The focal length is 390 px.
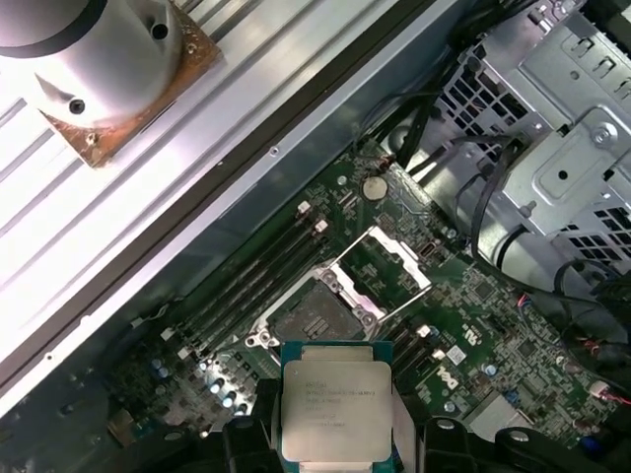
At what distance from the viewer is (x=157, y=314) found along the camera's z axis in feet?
0.987

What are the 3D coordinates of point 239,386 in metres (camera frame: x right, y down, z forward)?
(-0.060, 0.119, 0.317)

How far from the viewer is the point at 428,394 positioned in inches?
12.47

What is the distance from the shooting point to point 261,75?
0.357 m

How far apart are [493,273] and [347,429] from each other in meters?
0.217

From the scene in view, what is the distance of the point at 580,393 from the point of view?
1.034 feet

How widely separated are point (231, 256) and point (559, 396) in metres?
0.291

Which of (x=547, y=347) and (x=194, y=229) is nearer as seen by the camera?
(x=194, y=229)

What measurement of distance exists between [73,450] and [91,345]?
6.2cm

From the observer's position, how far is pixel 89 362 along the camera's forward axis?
0.257 metres

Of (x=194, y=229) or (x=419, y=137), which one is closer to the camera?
(x=194, y=229)

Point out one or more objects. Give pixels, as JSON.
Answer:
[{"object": "cpu cover", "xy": [400, 257]}]

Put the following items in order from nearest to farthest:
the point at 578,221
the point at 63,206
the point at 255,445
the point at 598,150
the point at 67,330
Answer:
the point at 255,445 → the point at 67,330 → the point at 598,150 → the point at 578,221 → the point at 63,206

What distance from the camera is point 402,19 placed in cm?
18.0

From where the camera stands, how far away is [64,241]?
0.348m

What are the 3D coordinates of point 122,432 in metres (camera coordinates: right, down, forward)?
(-0.146, 0.146, 0.296)

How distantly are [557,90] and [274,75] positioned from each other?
0.746 ft

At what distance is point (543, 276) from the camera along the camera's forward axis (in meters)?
0.335
